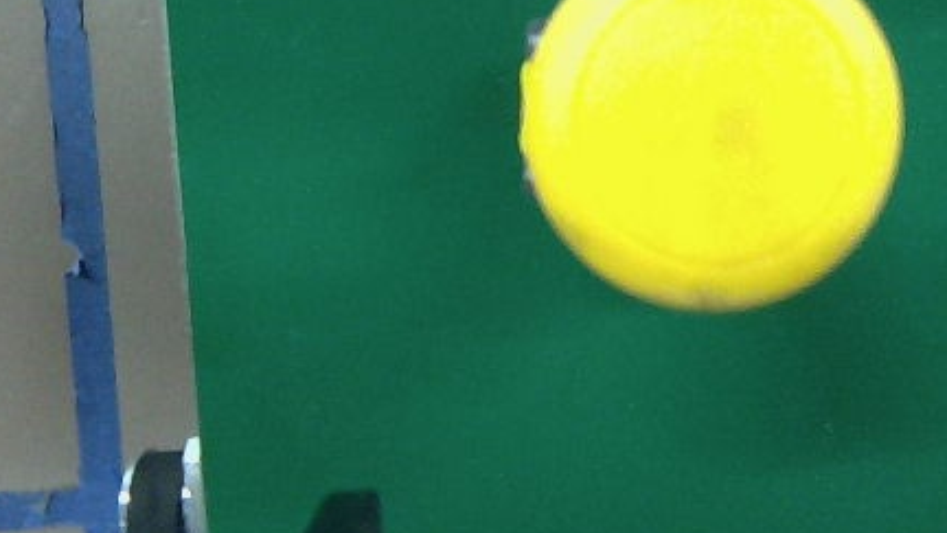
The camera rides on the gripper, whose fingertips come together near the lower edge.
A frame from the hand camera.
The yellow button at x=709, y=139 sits 63 mm from the gripper's fingertips.
